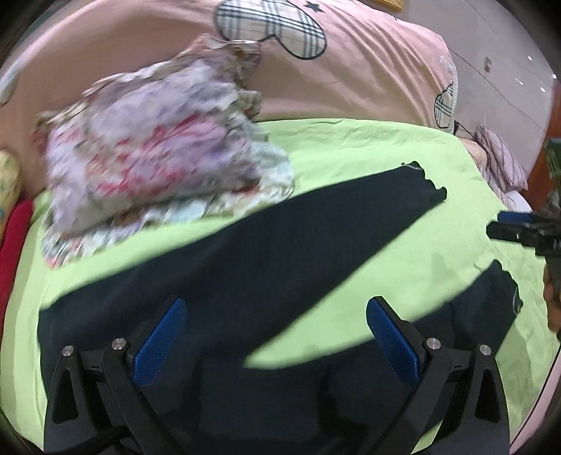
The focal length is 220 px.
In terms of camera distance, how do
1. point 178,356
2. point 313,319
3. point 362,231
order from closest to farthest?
point 178,356 → point 313,319 → point 362,231

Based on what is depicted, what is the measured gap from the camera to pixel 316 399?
15.6 centimetres

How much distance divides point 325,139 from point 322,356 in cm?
35.9

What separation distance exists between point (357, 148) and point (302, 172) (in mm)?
139

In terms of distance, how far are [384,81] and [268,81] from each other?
0.923 feet

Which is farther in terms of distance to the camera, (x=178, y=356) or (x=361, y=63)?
(x=361, y=63)

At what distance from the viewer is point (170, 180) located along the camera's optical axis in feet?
0.846

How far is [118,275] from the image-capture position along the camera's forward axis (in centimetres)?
21.6

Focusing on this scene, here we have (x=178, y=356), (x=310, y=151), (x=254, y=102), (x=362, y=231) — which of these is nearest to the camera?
(x=178, y=356)

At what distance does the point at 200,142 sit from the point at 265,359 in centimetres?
27.3

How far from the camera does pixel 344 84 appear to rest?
34.9 cm

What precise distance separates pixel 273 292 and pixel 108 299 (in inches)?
7.70

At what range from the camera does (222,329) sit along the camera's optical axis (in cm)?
19.5

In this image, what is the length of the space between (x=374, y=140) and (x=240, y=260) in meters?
0.372

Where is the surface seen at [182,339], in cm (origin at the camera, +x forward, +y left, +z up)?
(18.3, 9.2, -10.3)

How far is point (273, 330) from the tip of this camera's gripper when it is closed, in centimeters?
9.5

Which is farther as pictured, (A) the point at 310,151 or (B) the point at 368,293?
(A) the point at 310,151

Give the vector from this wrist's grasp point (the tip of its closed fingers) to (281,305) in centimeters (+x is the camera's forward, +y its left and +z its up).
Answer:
(8.6, -0.6, -3.8)

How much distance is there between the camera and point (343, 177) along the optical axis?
0.339m

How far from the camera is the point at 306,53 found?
11.28 inches

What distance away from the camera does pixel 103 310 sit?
6.93 inches

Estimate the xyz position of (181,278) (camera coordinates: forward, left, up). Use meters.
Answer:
(0.220, 0.103, -0.047)

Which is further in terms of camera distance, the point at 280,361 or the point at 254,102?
the point at 254,102

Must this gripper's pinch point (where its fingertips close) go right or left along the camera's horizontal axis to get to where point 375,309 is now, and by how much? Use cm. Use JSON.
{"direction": "right", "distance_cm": 5.2}

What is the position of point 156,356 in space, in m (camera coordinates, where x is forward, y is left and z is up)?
(0.073, 0.052, -0.053)

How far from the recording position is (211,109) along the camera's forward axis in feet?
0.822

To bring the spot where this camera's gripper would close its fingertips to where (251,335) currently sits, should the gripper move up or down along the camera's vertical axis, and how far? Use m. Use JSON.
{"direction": "down", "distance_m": 0.062}
